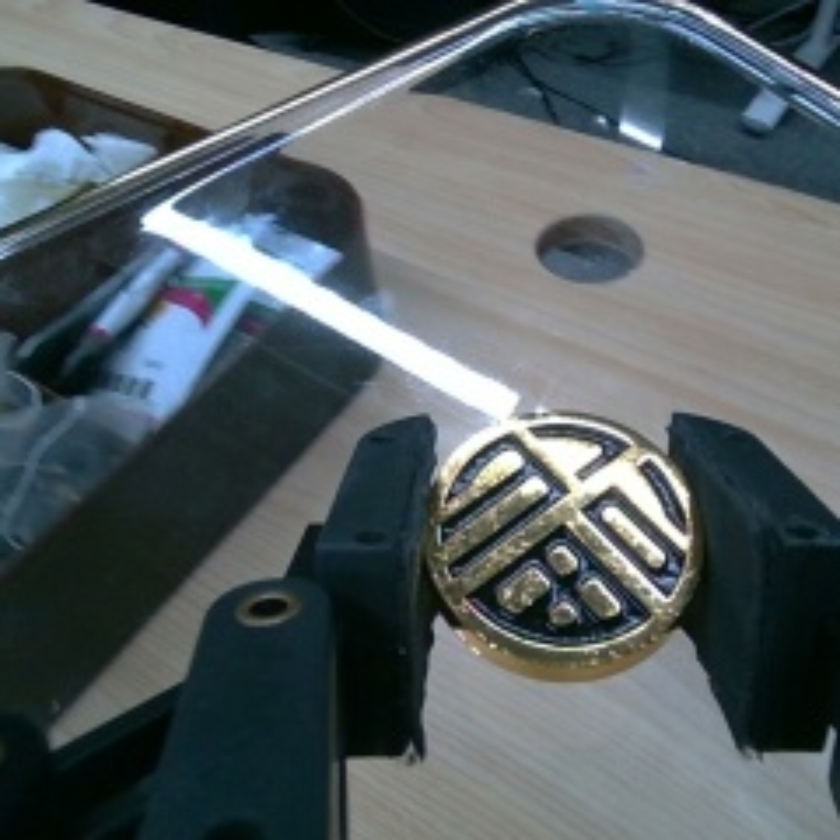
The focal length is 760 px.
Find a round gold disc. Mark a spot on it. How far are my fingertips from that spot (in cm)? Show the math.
Where the fingertips would meet: at (544, 478), depth: about 11.2 cm
Round gold disc: at (561, 540), depth: about 8.5 cm
Ahead = object depth - fingertip depth = 8.5 - 11.2 = -2.7 cm
Right of the fingertips: about 0.0 cm
Down from the fingertips: about 0.5 cm
Distance = sqrt(ahead^2 + right^2 + down^2) = sqrt((-2.7)^2 + 0.0^2 + 0.5^2) = 2.7 cm
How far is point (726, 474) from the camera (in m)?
0.084
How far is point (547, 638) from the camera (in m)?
0.079
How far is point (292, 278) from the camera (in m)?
0.275
